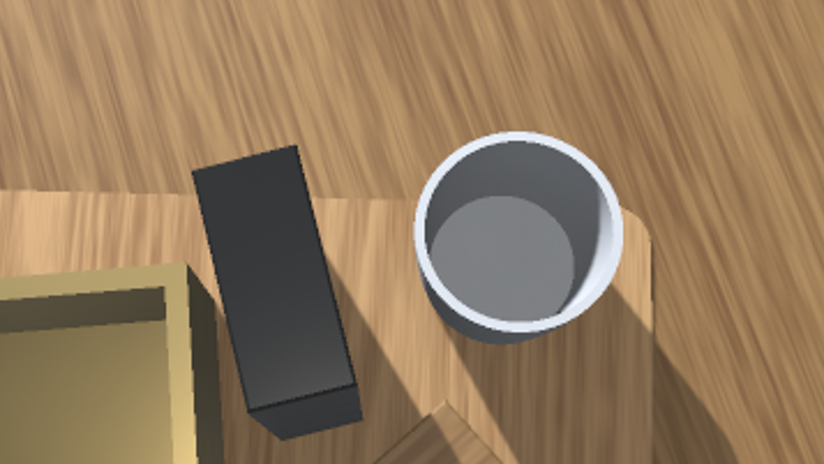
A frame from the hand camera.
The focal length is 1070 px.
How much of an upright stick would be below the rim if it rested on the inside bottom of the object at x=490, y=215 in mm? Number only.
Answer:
37
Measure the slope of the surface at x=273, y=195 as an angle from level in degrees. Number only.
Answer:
0
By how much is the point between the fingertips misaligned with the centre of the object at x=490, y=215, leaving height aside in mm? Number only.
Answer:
109
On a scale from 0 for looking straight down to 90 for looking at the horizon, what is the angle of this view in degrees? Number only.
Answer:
15
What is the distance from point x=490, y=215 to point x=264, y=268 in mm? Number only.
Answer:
102
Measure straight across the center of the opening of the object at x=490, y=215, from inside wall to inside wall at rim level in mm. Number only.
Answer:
46
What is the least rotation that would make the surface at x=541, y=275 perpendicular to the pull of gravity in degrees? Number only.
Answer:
0
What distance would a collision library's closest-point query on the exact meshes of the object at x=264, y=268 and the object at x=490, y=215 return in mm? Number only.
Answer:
23
